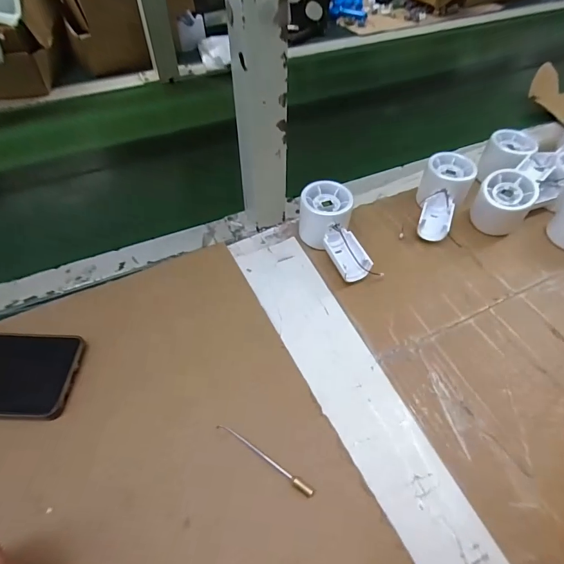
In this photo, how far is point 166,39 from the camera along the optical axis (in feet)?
2.208

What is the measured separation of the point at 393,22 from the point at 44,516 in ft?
3.648

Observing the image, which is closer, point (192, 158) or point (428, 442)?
point (428, 442)

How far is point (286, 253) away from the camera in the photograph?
0.442 meters

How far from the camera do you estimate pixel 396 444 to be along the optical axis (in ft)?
1.029

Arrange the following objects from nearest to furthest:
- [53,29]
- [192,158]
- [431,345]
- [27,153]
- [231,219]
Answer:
[431,345]
[231,219]
[53,29]
[27,153]
[192,158]

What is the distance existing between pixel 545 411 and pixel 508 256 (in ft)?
0.619

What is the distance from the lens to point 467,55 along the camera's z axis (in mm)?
1129

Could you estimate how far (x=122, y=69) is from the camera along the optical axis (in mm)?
712

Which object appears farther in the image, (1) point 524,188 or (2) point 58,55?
(2) point 58,55

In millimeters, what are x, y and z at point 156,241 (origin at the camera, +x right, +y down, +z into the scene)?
(-152, -48, 449)

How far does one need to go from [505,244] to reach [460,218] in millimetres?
62

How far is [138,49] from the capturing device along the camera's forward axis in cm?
69.7

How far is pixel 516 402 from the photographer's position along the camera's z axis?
336 mm

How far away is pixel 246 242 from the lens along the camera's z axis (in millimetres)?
458

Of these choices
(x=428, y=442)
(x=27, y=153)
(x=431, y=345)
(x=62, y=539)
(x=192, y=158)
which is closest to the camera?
(x=62, y=539)

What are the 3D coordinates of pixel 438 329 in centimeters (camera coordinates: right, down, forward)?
(16.0, 4.8, 38.2)

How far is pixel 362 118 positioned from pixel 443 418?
1.763ft

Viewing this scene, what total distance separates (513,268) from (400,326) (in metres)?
0.168

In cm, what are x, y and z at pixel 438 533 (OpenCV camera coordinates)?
(11.6, 18.7, 27.7)

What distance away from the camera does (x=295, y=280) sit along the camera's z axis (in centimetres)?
41.7

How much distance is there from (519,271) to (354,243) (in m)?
0.199
